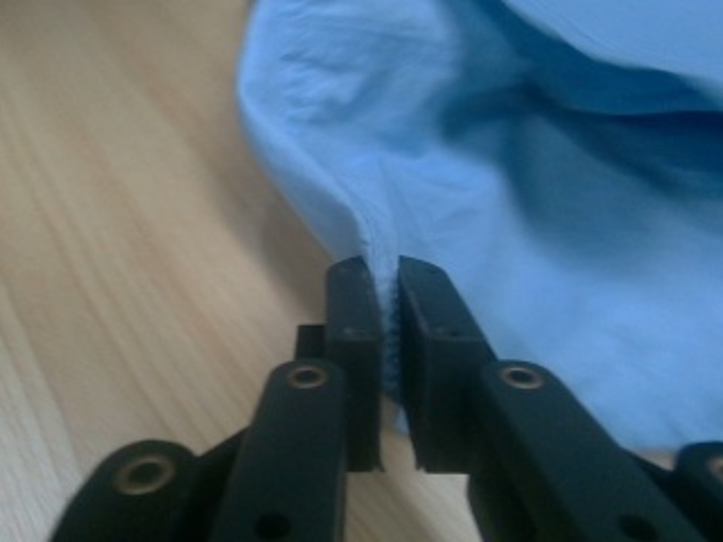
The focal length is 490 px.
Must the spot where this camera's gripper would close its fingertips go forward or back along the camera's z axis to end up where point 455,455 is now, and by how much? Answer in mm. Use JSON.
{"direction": "back", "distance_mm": 35}

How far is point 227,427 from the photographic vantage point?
0.115 metres

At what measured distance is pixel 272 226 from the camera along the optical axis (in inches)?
5.51

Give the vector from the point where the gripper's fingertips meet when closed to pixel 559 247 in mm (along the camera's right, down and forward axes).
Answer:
(48, -13, 19)

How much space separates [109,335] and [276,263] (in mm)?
47

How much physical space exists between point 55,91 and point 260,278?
105mm

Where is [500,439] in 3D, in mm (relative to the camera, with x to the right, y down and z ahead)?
(17, 21, 63)

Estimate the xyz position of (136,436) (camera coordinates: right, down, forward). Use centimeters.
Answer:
(-5.3, 3.9, 11.3)

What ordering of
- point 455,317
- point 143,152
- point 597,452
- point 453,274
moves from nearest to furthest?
point 597,452 < point 455,317 < point 453,274 < point 143,152

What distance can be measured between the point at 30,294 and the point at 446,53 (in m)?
0.142

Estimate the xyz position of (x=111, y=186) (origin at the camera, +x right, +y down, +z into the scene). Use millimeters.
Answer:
(-76, -26, 146)

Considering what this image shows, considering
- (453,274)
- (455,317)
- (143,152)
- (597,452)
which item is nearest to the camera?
(597,452)

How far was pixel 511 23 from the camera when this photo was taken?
16.0 cm

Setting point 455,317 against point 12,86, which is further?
point 12,86

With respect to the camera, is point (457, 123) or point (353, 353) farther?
point (457, 123)

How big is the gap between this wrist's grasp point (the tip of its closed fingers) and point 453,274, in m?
0.021

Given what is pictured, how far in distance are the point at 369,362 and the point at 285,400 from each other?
0.050 ft

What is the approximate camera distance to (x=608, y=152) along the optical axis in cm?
15.3

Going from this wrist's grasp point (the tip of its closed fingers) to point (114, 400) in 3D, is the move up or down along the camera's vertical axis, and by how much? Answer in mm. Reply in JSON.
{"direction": "down", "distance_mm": 25}

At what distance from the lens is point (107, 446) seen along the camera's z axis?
11.2cm

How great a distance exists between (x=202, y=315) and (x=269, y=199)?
40 millimetres

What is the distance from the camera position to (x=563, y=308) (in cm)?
11.9

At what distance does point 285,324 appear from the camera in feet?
0.415

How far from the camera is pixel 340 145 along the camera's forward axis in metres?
0.148

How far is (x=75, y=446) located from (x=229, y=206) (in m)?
0.073

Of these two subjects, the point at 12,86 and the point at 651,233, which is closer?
the point at 651,233

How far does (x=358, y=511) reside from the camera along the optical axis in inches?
4.25
